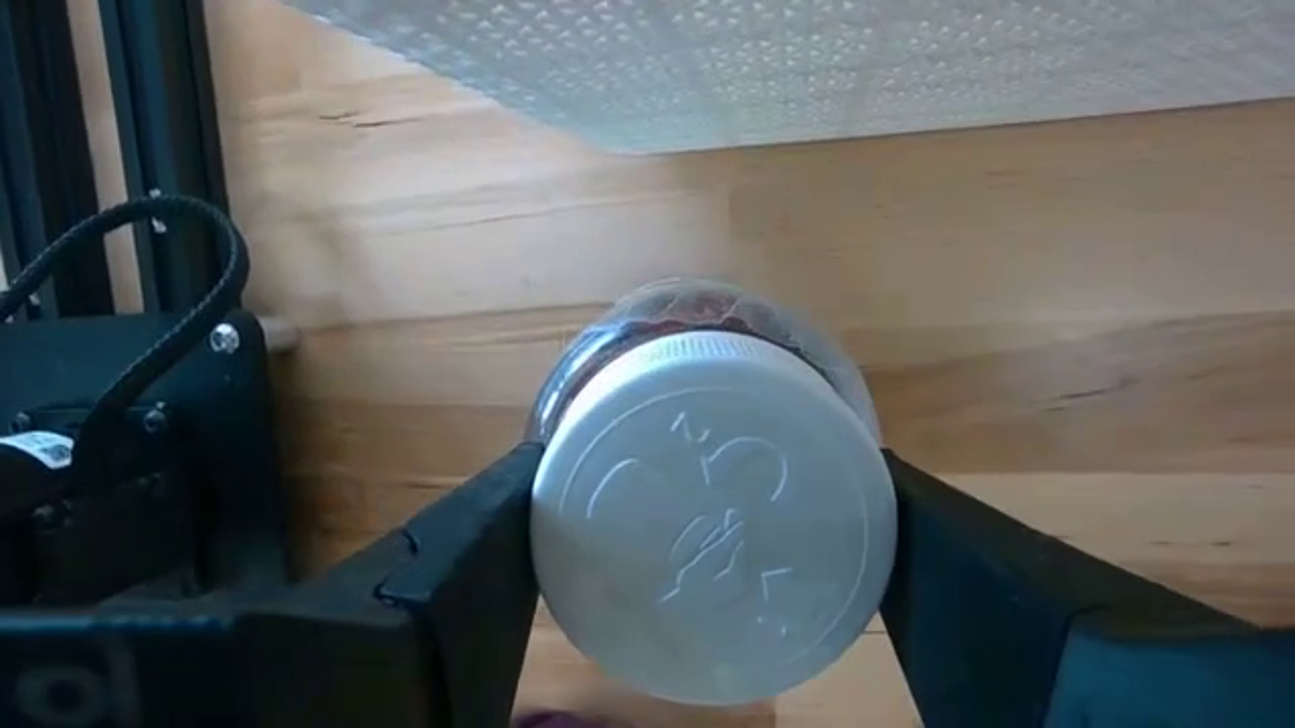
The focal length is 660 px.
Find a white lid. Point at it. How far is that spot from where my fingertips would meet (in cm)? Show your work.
Where the fingertips would meet: pixel (712, 484), depth ≈ 11.0 cm
White lid: pixel (713, 520), depth ≈ 8.4 cm
Ahead = object depth - fingertip depth = 8.4 - 11.0 = -2.6 cm
Right of the fingertips ≈ -0.2 cm
Down from the fingertips ≈ 0.0 cm
Distance = sqrt(ahead^2 + right^2 + down^2) = sqrt((-2.6)^2 + (-0.2)^2 + 0.0^2) = 2.6 cm
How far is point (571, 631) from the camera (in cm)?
8.7
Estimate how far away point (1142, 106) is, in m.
0.154
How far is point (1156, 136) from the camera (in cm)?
16.0
